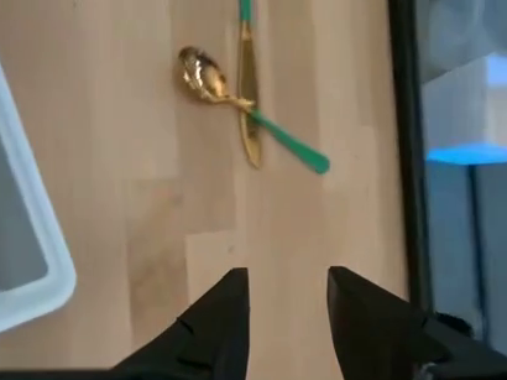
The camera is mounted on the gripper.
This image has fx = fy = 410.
In the wrist view, how should the gripper be shifted to sit in line with the spoon @ [203, 76] (cm)? 5 cm to the left and 5 cm up, roughly.
In the direction the fingers point, how far is the spoon @ [203, 76] ahead of the jaws (cm)? 26 cm from the fingertips.
How much more must the gripper move forward for its fingers to be level with the green handle @ [315, 160] (cm)? Roughly 29 cm.
Is my end effector aligned on the green handle @ [315, 160] inside 3 cm? nope
